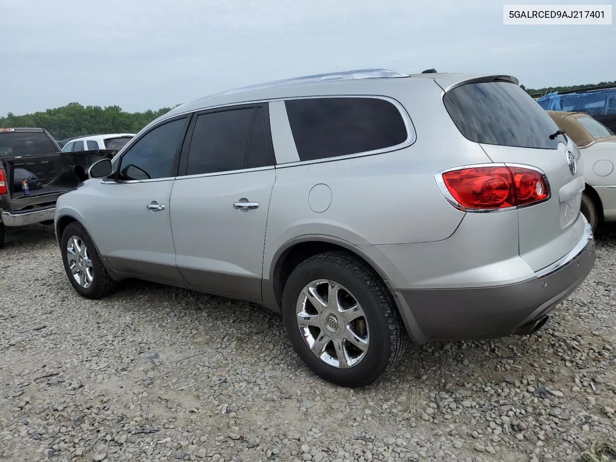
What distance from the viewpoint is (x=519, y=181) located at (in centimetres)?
228

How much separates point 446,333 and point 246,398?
4.11 ft

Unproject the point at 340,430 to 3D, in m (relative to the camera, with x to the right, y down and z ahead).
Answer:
(0.17, 1.06, 2.53)

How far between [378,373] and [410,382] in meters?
0.36

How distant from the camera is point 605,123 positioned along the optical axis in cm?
933

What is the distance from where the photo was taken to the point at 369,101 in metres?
2.67

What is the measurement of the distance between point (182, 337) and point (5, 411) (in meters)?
1.25

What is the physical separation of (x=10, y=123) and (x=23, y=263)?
62.7 meters

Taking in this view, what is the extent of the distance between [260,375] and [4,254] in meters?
5.77

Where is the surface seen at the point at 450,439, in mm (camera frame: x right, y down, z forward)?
(715, 1045, 2395)

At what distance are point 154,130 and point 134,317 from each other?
1.64m

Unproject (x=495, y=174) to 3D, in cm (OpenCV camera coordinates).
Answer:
(89, -27, 226)

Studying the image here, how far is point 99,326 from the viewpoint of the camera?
4.05m

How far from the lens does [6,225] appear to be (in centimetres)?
677

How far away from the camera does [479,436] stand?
7.86ft

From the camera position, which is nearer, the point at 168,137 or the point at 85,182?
the point at 168,137

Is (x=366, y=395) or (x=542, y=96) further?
(x=542, y=96)

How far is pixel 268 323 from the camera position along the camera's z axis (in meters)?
3.89

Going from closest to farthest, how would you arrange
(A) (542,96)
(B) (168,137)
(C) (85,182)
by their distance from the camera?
(B) (168,137), (C) (85,182), (A) (542,96)

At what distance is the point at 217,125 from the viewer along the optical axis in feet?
11.3

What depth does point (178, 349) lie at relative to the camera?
357 cm

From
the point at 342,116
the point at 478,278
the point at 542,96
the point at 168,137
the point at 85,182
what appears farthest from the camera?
the point at 542,96
